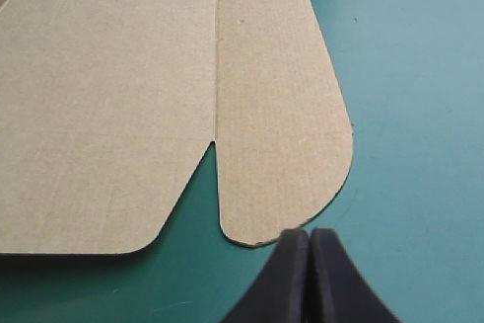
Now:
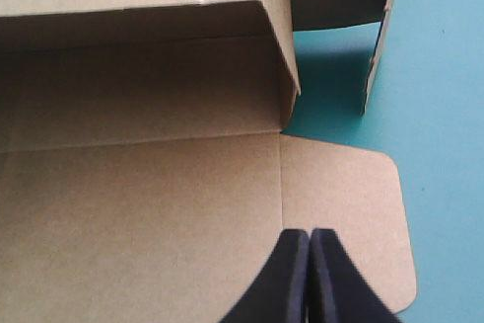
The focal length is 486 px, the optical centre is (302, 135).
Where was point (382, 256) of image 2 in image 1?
[310, 181]
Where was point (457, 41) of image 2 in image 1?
[370, 21]
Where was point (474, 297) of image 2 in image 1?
[422, 208]
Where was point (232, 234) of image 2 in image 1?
[123, 173]
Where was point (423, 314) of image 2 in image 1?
[364, 230]
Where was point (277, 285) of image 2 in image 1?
on the gripper
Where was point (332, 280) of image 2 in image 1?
on the gripper
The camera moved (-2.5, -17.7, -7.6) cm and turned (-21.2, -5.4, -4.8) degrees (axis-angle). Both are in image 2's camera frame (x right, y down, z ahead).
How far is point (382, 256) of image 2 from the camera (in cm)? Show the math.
Match in image 1: (310, 181)
Lens distortion: small
Corrected for the turn = (310, 181) rotated by (21.2, 5.4, 4.8) degrees = (361, 0)
Shift in y = 0 - 256 = -256 px
Pixels from centre = 0 - 135 = -135 px
Depth = (focal length * move down - pixels from centre * move ahead) / shift = (486 * (-17.7) - (-135) * (-7.6)) / (-256) = (-8602.2 - 1026) / (-256) = -9628.2 / (-256) = 37.6 cm
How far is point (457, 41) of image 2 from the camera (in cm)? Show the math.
Match in image 1: (370, 21)
Lens distortion: small
Corrected for the turn = (370, 21) rotated by (21.2, 5.4, 4.8) degrees = (455, -193)
Shift in y = -193 - 41 = -234 px
Pixels from centre = -193 - 135 = -328 px
Depth = (focal length * move down - pixels from centre * move ahead) / shift = (486 * (-17.7) - (-328) * (-7.6)) / (-234) = (-8602.2 - 2492.8) / (-234) = -11095 / (-234) = 47.4 cm
